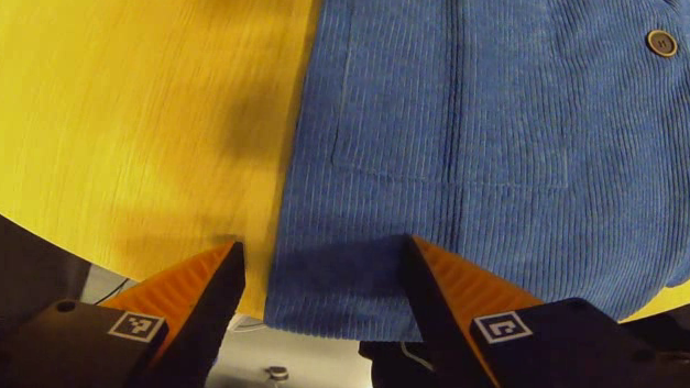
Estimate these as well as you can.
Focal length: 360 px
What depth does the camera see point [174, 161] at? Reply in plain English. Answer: Point [174, 161] has a depth from the camera of 15.8 cm.
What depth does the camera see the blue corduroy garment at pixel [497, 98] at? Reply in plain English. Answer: The blue corduroy garment at pixel [497, 98] has a depth from the camera of 15.2 cm.
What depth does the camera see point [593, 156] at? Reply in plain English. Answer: Point [593, 156] has a depth from the camera of 14.9 cm.
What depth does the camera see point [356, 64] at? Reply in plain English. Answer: Point [356, 64] has a depth from the camera of 15.3 cm.
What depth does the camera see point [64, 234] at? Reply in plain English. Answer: Point [64, 234] has a depth from the camera of 16.0 cm.
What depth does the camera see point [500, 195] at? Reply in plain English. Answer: Point [500, 195] has a depth from the camera of 15.1 cm.
